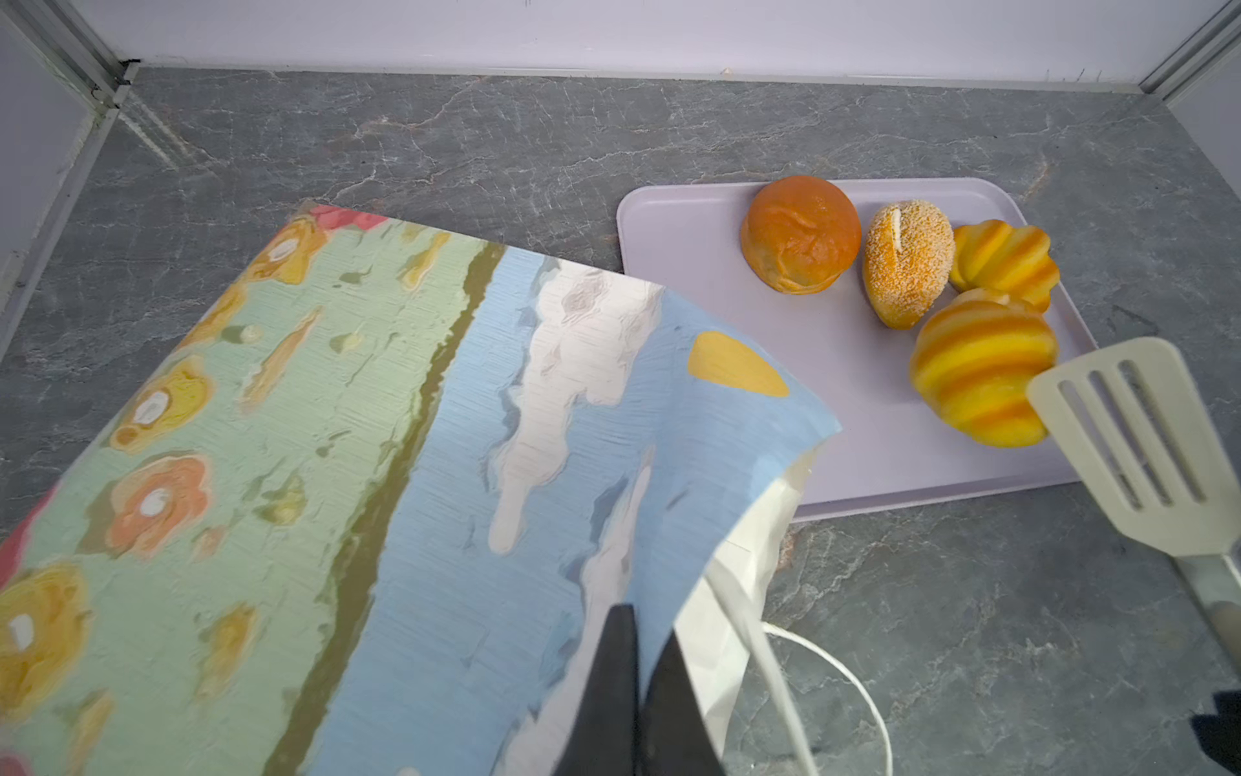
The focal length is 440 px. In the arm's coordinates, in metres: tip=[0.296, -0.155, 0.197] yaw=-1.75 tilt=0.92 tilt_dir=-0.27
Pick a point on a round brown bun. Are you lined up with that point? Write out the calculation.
Round brown bun: at (801, 233)
Spot straight below the gripper: (588, 619)
Offset right in the picture ~ 0.150 m
Offset up in the picture ~ 0.243 m
Picture right, in the arm's axes = (cos(yaw), sin(yaw)) = (cos(-1.75), sin(-1.75)) = (-0.178, -0.984)
Picture up, in the arm's axes = (-sin(yaw), cos(yaw)) = (0.984, -0.178)
Move = offset right * picture right + offset up * picture up = 0.150 * (-0.178, -0.984) + 0.243 * (0.984, -0.178) = (0.212, -0.191) m
Goal = tip + move = (0.296, -0.155) + (0.212, -0.191) = (0.508, -0.346) m
Distance to move = sqrt(0.212**2 + (-0.191)**2) = 0.285 m
Lined up (within 0.02 m)? 0.285 >= 0.02, so no
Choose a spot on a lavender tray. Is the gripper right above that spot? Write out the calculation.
Lavender tray: at (706, 268)
Spot straight below the gripper: (588, 619)
Offset right in the picture ~ 0.089 m
Offset up in the picture ~ 0.242 m
Picture right, in the arm's axes = (cos(yaw), sin(yaw)) = (cos(-1.75), sin(-1.75)) = (-0.178, -0.984)
Picture up, in the arm's axes = (-sin(yaw), cos(yaw)) = (0.984, -0.178)
Move = offset right * picture right + offset up * picture up = 0.089 * (-0.178, -0.984) + 0.242 * (0.984, -0.178) = (0.222, -0.131) m
Goal = tip + move = (0.296, -0.155) + (0.222, -0.131) = (0.518, -0.286) m
Distance to move = sqrt(0.222**2 + (-0.131)**2) = 0.258 m
Lined up (within 0.02 m)? 0.258 >= 0.02, so no
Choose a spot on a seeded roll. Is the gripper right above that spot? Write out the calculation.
Seeded roll: at (909, 262)
Spot straight below the gripper: (588, 619)
Offset right in the picture ~ 0.232 m
Offset up in the picture ~ 0.223 m
Picture right, in the arm's axes = (cos(yaw), sin(yaw)) = (cos(-1.75), sin(-1.75)) = (-0.178, -0.984)
Picture up, in the arm's axes = (-sin(yaw), cos(yaw)) = (0.984, -0.178)
Move = offset right * picture right + offset up * picture up = 0.232 * (-0.178, -0.984) + 0.223 * (0.984, -0.178) = (0.178, -0.268) m
Goal = tip + move = (0.296, -0.155) + (0.178, -0.268) = (0.474, -0.423) m
Distance to move = sqrt(0.178**2 + (-0.268)**2) = 0.322 m
Lined up (within 0.02 m)? 0.322 >= 0.02, so no
